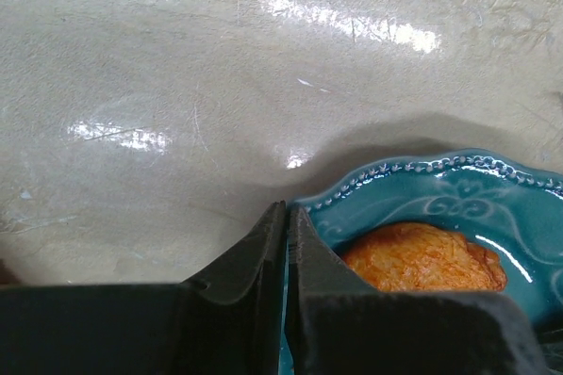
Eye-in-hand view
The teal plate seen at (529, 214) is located 10.5 cm from the end effector's fingertips.
